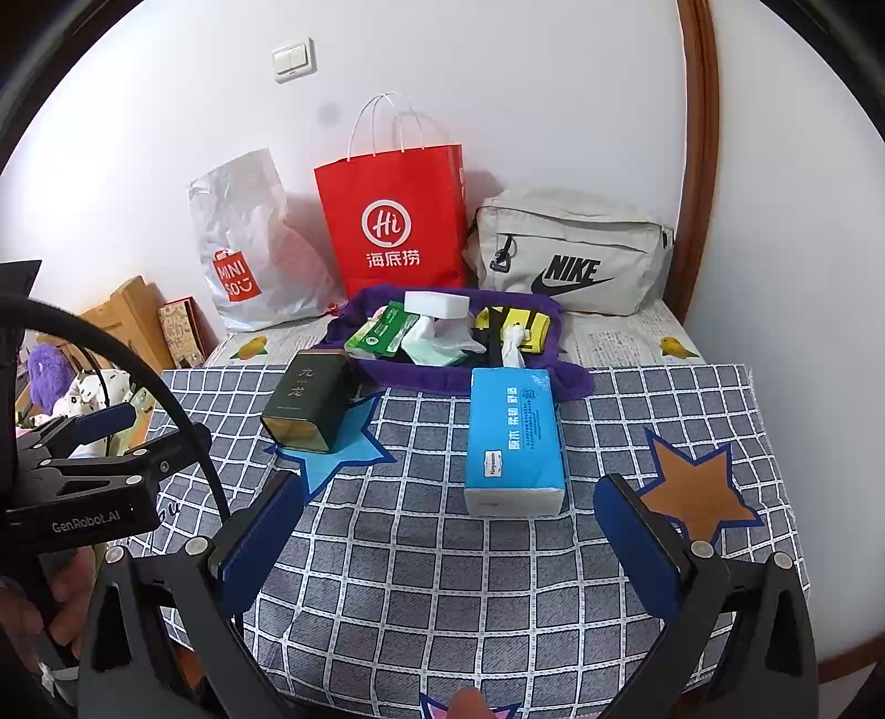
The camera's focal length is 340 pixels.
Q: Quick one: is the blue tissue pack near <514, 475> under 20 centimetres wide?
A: Yes.
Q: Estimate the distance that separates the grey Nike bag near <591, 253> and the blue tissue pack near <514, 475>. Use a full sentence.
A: From the grey Nike bag near <591, 253> to the blue tissue pack near <514, 475> it is 40.4 centimetres.
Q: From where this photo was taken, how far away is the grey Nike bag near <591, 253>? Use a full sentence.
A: Relative to the camera, the grey Nike bag near <591, 253> sits at a depth of 50.1 centimetres.
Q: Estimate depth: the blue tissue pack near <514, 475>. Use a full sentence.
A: The scene depth at the blue tissue pack near <514, 475> is 27.8 centimetres.
